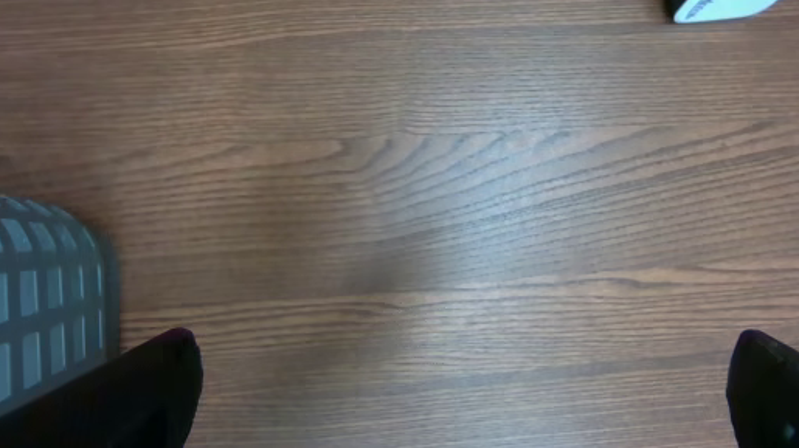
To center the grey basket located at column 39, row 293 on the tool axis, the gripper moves 23.5 centimetres to the left and 10.9 centimetres down.
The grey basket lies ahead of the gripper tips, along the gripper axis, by 15.2 centimetres.
